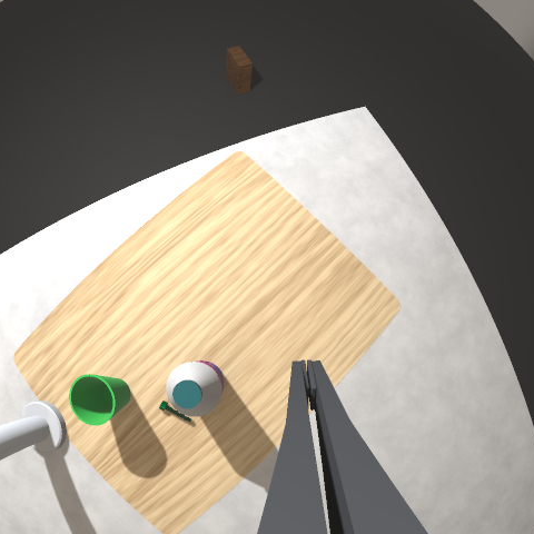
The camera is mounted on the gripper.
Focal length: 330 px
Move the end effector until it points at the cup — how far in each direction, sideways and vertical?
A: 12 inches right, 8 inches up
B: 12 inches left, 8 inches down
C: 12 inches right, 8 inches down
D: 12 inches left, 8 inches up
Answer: B: 12 inches left, 8 inches down
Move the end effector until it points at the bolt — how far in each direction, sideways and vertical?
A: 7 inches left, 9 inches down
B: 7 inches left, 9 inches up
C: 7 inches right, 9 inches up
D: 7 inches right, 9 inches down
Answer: A: 7 inches left, 9 inches down
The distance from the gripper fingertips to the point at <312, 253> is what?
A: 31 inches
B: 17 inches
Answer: B: 17 inches
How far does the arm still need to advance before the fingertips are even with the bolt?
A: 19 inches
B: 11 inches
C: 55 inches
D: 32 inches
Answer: B: 11 inches
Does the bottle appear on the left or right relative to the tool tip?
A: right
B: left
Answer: B: left
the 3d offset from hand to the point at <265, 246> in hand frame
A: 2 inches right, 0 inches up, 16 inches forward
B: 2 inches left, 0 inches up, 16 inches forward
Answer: B: 2 inches left, 0 inches up, 16 inches forward
